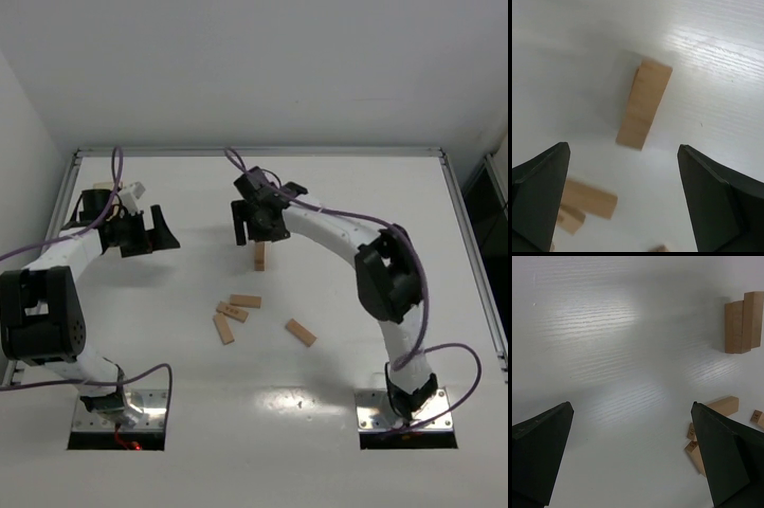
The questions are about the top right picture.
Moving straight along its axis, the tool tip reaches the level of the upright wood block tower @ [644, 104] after 5 centimetres.
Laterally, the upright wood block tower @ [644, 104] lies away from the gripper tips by 2 centimetres to the right.
